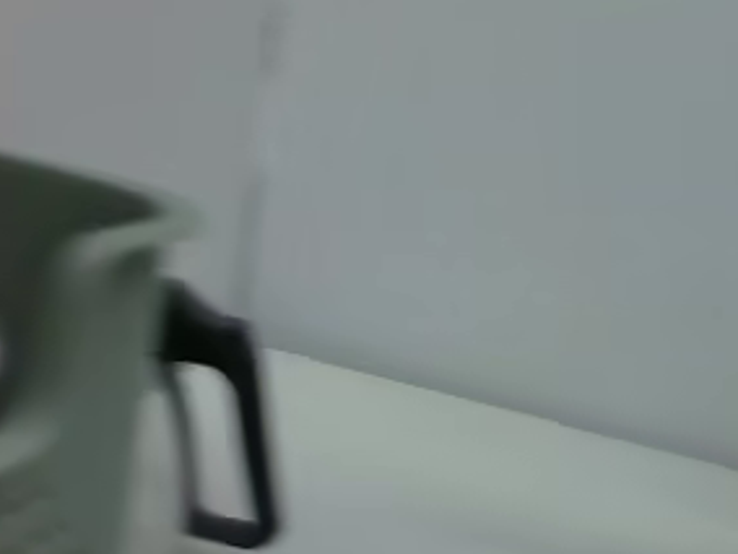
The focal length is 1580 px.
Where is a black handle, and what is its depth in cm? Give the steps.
Location: (198, 336)
Endpoints: (201, 301), (234, 548)
Apparent size = √((234 - 201)² + (548 - 301)²) = 249 px
Physical size ≈ 10.2 cm
Distance from the camera = focal length × physical size / apparent size = 1580 × 10.2 / 249 = 64.7 cm
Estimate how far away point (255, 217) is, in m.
1.011
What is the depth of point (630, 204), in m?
0.926
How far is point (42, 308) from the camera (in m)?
0.401
